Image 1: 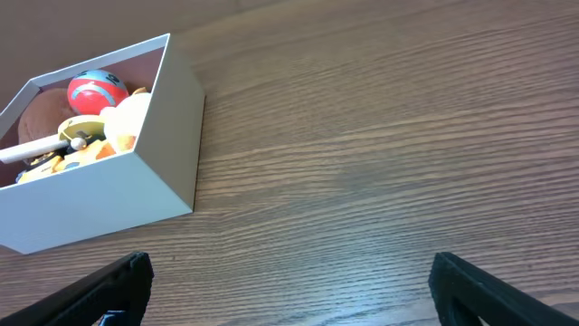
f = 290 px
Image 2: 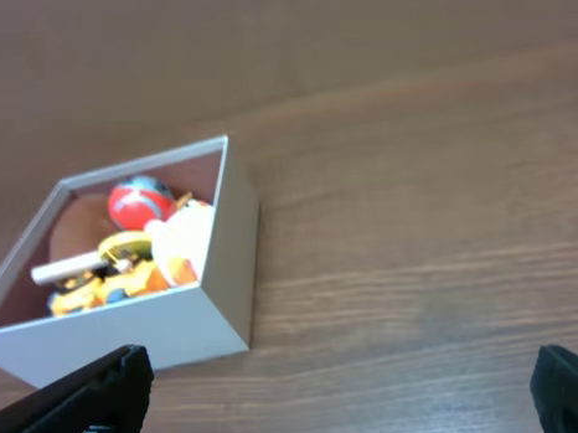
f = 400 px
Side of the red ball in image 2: left.
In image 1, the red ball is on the left.
